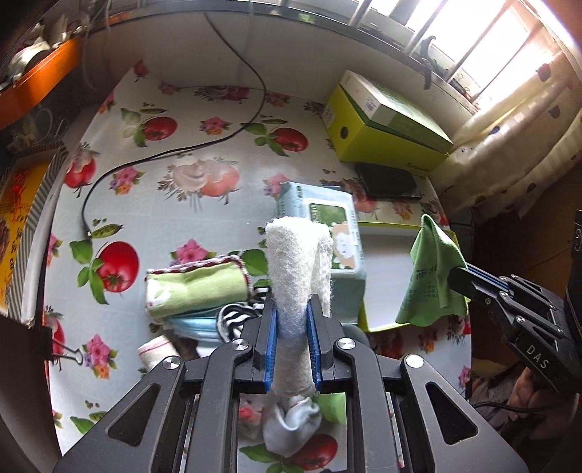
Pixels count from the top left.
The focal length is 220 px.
State how much farther from the camera point (399, 258) is than the white towel at (296, 277). (in centimeters) Tell me briefly. -> Roughly 24.1 cm farther from the camera.
How far into the scene is point (217, 360), counting from the camera in centimeters? Tell me briefly. -> Looks like 7.0 cm.
Order point (401, 204) and point (200, 134) by distance to the camera: which is closest? Answer in a sentence. -> Point (200, 134) is nearer the lens.
